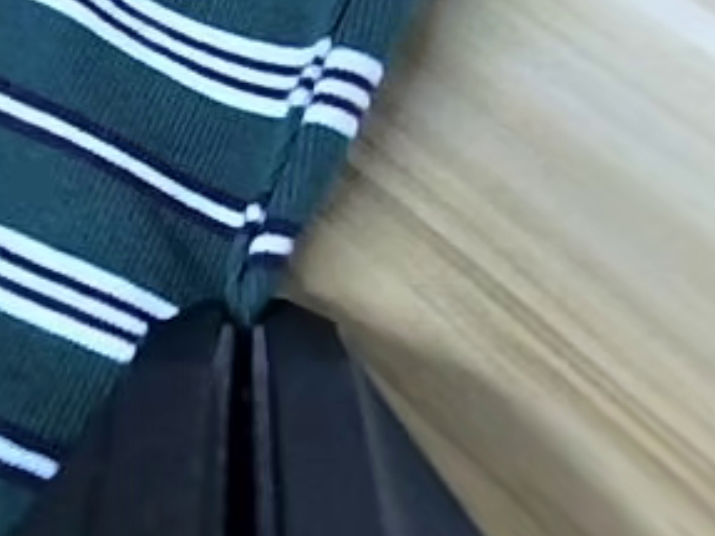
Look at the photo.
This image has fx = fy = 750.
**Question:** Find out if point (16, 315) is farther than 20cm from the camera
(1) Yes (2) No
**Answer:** 2

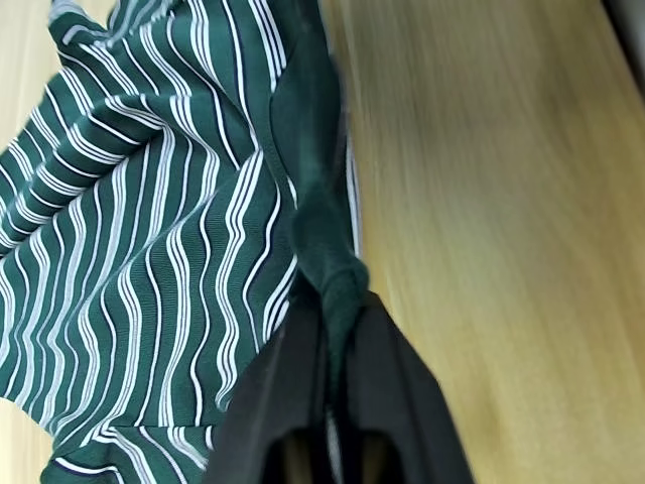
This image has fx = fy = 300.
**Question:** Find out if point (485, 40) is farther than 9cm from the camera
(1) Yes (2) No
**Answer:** 1

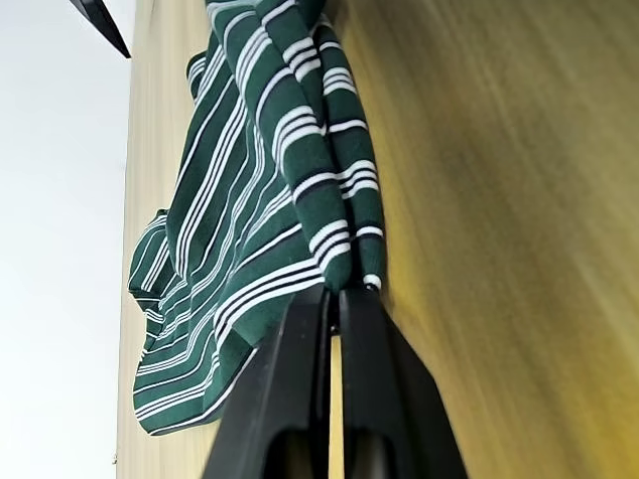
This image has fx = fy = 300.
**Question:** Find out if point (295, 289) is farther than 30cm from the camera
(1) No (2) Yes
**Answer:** 1

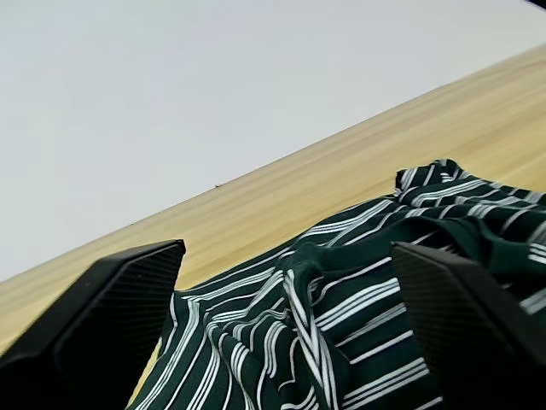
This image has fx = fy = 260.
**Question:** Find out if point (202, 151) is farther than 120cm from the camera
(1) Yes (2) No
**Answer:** 2

